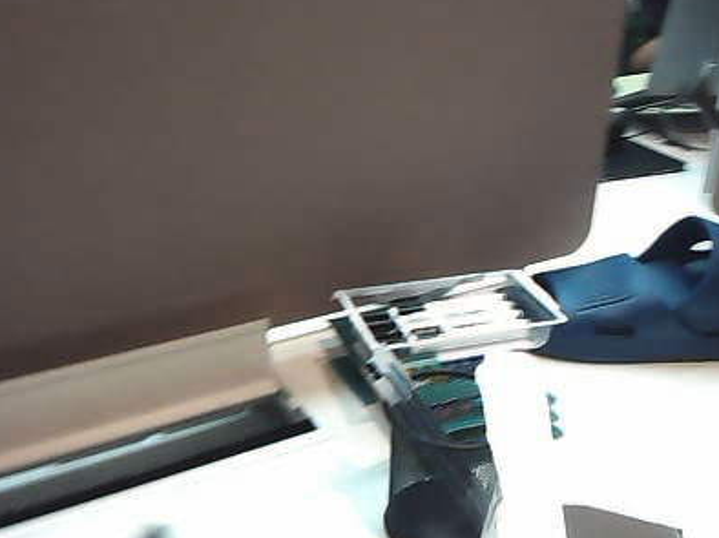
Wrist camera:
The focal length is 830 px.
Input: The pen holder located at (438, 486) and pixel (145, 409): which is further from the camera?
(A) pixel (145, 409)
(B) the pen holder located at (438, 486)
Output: A
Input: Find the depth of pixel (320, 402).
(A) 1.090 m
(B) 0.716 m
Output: B
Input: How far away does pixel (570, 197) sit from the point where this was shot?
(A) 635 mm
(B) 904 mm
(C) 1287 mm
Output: B
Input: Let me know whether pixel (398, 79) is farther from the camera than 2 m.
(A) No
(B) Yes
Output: A
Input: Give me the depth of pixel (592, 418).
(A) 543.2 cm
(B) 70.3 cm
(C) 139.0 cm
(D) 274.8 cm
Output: B
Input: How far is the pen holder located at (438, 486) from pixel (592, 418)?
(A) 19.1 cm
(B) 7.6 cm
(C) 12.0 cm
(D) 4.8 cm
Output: A
